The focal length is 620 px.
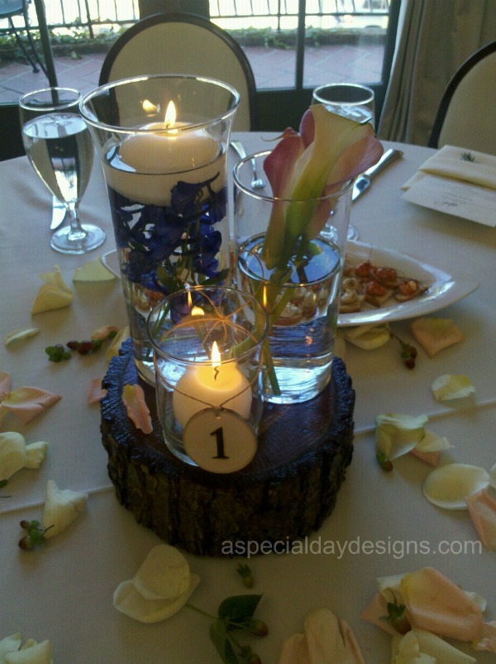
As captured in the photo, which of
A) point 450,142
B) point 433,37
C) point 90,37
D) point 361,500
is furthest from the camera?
point 90,37

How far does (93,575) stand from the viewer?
0.61m

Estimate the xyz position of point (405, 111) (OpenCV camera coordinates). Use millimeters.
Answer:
(648, -909, 2559)

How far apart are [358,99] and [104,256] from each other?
0.62 m

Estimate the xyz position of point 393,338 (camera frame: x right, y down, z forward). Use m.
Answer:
(0.21, 0.01, 0.89)

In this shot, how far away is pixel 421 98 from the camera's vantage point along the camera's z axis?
251 centimetres

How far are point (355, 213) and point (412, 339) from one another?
34cm

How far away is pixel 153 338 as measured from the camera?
579 millimetres

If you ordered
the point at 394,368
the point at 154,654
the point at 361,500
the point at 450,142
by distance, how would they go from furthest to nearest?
the point at 450,142 → the point at 394,368 → the point at 361,500 → the point at 154,654

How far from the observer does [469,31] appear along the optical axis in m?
2.35

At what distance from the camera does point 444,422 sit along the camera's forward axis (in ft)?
2.52

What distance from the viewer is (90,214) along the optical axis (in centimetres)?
117

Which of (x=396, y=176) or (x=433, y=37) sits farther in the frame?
(x=433, y=37)

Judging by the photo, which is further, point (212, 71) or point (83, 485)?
point (212, 71)

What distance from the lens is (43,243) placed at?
109cm

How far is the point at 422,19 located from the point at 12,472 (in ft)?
7.54

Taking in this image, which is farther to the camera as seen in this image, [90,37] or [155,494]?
[90,37]

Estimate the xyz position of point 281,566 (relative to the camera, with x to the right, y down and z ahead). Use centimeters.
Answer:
(3, 23, 62)

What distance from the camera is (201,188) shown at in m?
0.60

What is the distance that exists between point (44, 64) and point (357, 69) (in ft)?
4.93

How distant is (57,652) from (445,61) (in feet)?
8.21

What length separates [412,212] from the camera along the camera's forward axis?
1.14m

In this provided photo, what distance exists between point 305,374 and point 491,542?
0.26m
